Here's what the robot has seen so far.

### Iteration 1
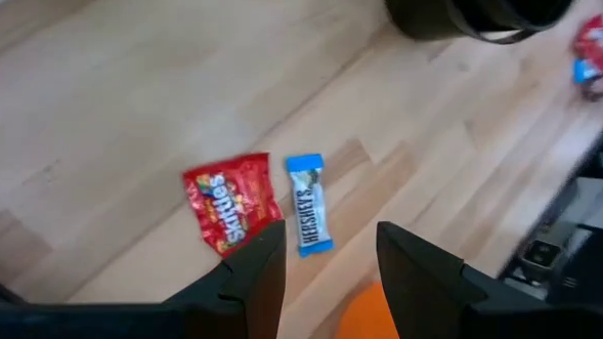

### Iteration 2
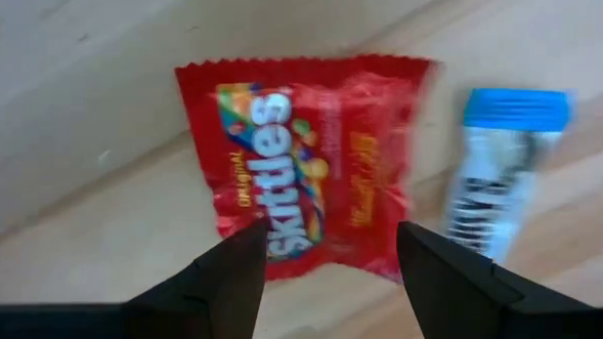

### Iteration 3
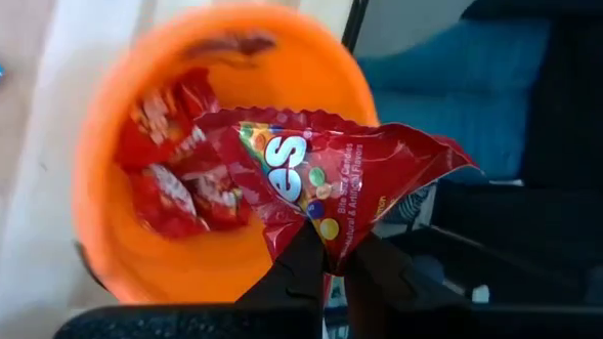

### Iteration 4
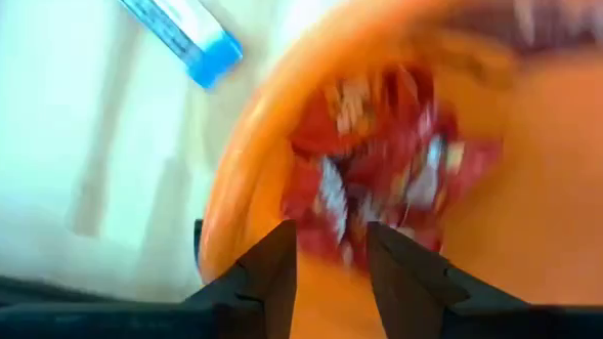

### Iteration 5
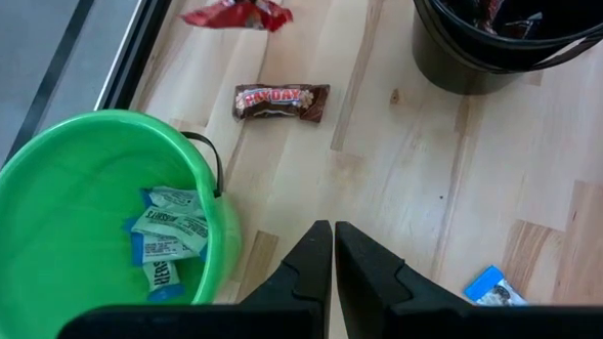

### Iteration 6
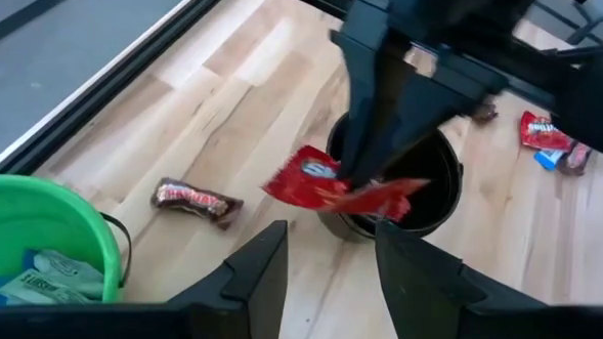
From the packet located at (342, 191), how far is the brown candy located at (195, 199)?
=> 9.4 in
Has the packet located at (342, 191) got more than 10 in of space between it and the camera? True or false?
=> False
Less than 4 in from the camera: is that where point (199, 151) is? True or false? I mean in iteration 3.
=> False
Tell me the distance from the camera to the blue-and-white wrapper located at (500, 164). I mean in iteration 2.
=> 4.3 in
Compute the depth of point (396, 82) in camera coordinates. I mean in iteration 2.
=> 3.8 in
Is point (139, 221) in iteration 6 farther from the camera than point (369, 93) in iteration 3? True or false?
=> True
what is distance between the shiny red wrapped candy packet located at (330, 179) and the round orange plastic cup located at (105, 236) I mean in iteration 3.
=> 3.7 in
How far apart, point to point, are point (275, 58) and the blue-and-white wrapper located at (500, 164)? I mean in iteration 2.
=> 3.2 in
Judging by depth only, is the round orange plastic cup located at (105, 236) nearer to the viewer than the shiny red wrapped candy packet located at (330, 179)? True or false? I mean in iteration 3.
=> False
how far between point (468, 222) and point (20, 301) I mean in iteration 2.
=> 6.6 in
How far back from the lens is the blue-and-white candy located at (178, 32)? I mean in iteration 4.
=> 7.0 in
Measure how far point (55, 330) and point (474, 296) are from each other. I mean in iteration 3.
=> 53.7 in
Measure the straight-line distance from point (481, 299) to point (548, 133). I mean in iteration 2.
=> 2.9 in
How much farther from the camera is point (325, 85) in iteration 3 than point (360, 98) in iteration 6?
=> 1.6 in
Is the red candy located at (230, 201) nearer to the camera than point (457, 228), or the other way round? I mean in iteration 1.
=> The red candy located at (230, 201)
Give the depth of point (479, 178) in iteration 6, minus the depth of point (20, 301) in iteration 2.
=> 14.8 in
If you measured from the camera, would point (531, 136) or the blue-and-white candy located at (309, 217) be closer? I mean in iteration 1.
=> The blue-and-white candy located at (309, 217)
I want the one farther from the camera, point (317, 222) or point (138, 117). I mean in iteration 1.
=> Point (317, 222)
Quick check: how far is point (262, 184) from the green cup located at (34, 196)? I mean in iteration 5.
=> 7.1 in
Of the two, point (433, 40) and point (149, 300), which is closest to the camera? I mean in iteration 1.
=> Point (149, 300)
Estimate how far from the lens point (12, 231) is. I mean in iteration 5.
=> 8.8 in
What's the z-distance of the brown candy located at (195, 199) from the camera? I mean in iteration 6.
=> 14.3 in
